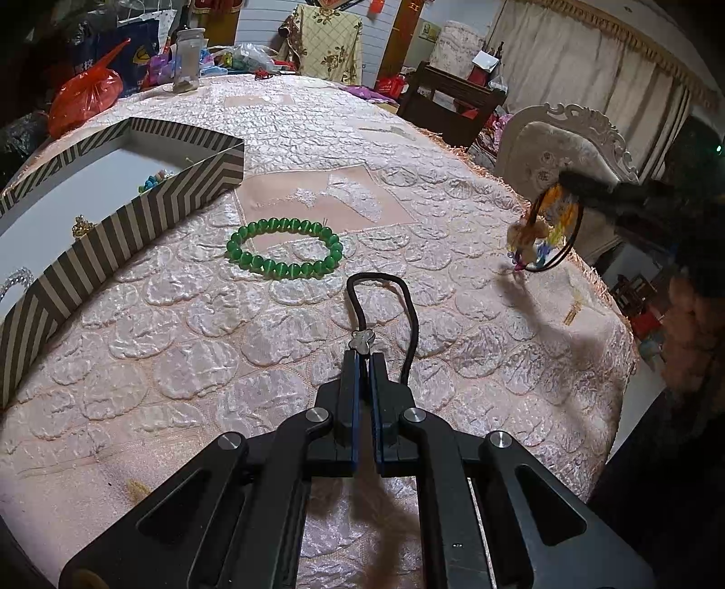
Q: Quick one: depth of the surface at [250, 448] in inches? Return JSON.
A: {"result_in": 2.7}
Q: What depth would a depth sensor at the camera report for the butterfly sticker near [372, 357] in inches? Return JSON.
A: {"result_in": null}
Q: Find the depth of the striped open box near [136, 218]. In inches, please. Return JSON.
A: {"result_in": 4.7}
